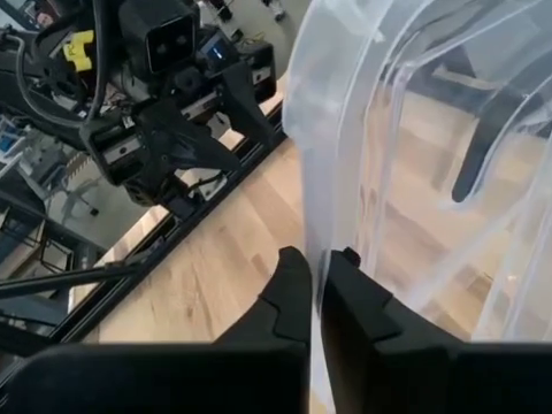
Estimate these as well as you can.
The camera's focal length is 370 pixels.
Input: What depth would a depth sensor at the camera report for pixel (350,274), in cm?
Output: 8.5 centimeters
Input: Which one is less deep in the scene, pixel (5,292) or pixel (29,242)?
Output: pixel (5,292)
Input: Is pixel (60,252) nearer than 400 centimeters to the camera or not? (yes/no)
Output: yes
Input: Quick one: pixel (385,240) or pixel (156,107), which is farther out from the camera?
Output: pixel (385,240)
